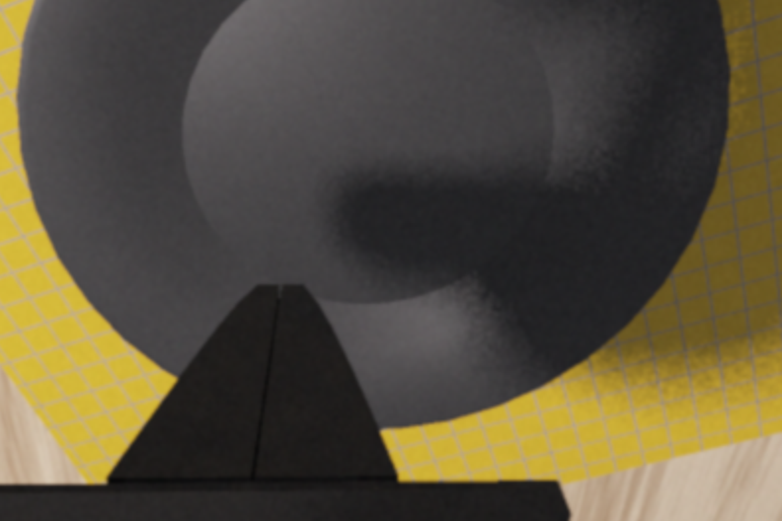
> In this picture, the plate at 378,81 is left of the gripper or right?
right
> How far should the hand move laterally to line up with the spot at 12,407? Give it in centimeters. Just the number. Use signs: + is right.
-13.2
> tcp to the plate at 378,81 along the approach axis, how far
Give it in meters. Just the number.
0.088
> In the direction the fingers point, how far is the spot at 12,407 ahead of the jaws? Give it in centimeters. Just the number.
9.0
